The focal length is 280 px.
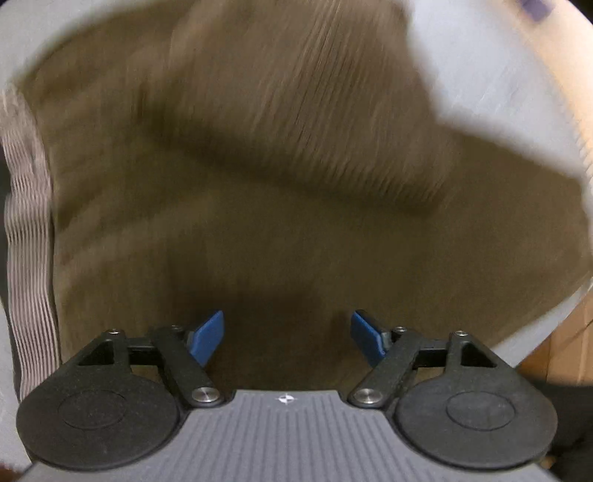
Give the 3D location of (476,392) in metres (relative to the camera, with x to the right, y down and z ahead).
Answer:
(0.048, 0.038, 0.054)

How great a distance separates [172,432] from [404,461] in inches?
1.92

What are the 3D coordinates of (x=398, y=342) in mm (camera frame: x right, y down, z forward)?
(38, 34, 92)

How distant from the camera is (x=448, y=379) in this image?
2.43 inches

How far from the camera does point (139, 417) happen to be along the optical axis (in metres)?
0.048

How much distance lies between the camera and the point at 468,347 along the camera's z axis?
82 millimetres

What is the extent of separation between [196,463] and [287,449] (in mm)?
19

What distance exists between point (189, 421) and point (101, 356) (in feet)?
0.171

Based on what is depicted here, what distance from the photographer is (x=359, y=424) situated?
0.052 meters

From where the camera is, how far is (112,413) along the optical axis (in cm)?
4.6

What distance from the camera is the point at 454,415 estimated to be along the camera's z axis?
0.048m

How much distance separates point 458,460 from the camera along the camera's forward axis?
0.035m

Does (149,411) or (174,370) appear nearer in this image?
(149,411)

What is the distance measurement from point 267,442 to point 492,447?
0.049 m

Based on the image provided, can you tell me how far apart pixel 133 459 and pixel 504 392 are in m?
0.089

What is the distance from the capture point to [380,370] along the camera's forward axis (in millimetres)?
74

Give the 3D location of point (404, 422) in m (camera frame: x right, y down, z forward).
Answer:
(0.025, 0.039, 0.050)

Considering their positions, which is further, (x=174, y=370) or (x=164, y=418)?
(x=174, y=370)

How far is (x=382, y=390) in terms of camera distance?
64 mm

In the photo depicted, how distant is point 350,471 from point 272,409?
2.5cm
